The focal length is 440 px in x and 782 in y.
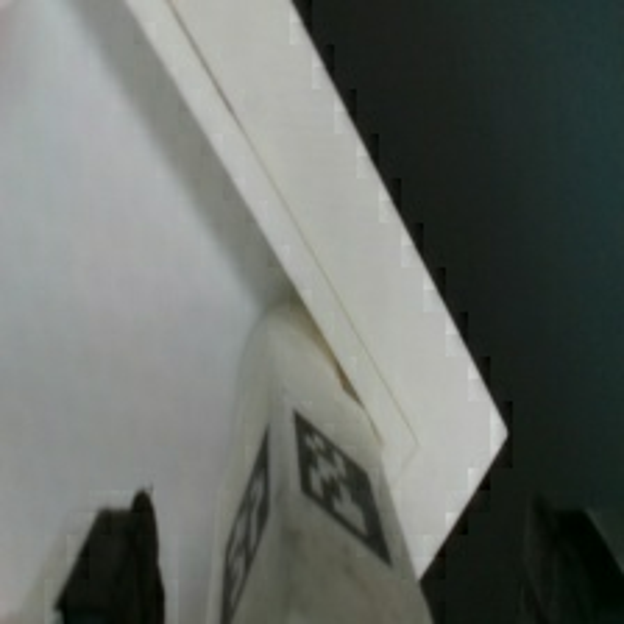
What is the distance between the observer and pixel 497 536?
0.175m

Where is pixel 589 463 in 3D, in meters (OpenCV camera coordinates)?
(0.108, 0.035, 0.175)

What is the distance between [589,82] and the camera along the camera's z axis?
149 millimetres

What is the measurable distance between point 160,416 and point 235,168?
0.062m

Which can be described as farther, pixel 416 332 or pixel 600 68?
pixel 600 68

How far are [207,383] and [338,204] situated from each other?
60mm

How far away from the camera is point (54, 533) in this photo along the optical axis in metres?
0.149

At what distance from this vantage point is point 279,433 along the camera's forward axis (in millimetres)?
89

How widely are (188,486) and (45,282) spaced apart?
0.057 m

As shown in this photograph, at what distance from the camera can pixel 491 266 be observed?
155 mm

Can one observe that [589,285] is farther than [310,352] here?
Yes

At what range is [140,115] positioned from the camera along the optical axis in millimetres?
130

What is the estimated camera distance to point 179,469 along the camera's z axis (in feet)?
0.494

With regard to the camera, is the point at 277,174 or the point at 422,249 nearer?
the point at 277,174

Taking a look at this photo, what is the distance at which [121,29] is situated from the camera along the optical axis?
126 millimetres

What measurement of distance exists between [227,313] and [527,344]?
109 millimetres

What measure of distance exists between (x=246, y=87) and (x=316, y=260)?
0.030m

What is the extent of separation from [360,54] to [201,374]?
0.077 metres

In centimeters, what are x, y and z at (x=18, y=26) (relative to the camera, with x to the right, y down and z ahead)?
(-8.3, -4.4, 12.2)

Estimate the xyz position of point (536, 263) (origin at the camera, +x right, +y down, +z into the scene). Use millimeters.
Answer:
(78, -9, 157)

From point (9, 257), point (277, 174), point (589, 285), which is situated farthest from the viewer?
point (589, 285)

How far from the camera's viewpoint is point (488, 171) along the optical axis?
0.149 meters

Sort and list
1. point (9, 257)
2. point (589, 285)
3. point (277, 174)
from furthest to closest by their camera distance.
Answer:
point (589, 285) → point (9, 257) → point (277, 174)
